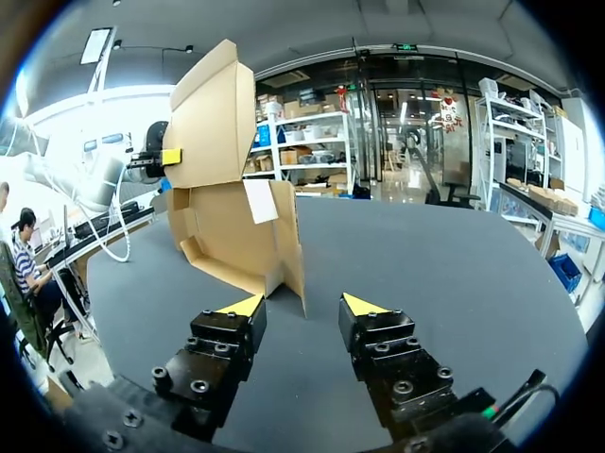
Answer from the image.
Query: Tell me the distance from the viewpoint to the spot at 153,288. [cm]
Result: around 25.1 cm
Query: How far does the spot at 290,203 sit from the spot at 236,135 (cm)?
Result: around 8.7 cm
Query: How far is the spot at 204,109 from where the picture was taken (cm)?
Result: around 19.2 cm
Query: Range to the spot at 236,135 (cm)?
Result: around 17.3 cm
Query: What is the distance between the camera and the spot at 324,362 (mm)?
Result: around 143 mm
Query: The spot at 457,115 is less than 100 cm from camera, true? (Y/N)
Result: N
